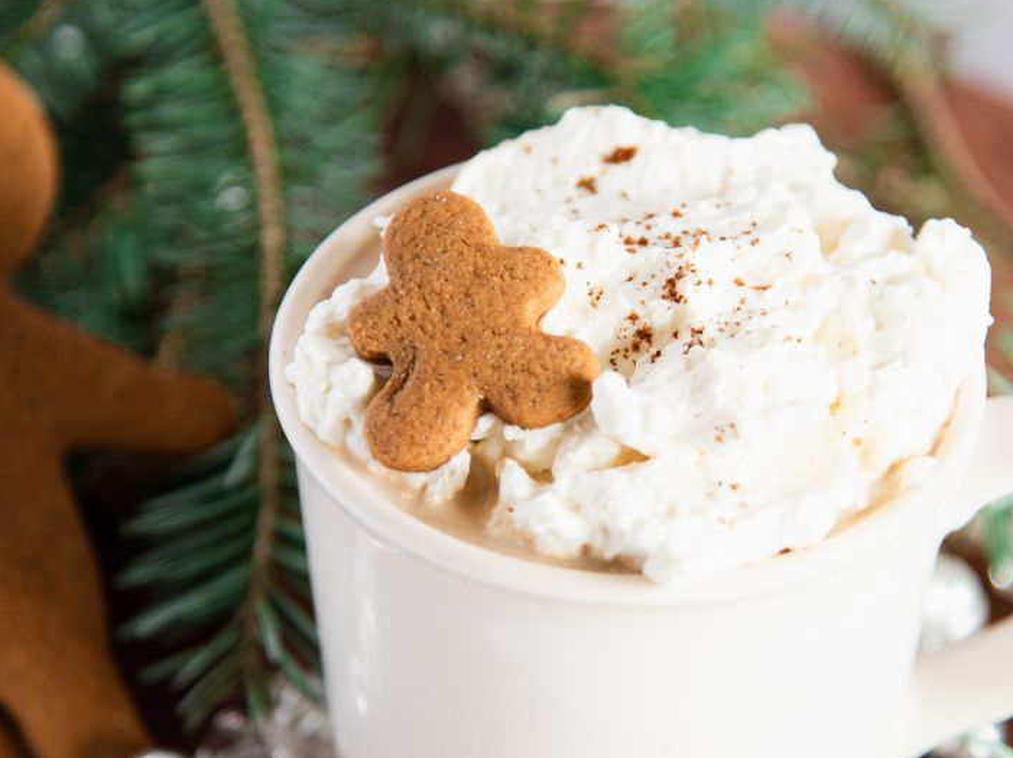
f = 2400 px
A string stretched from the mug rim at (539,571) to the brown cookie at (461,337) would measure 32 mm.
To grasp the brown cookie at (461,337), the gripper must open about 27 mm.
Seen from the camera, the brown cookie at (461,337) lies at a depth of 281 mm.
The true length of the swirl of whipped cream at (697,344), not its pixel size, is 81 mm.
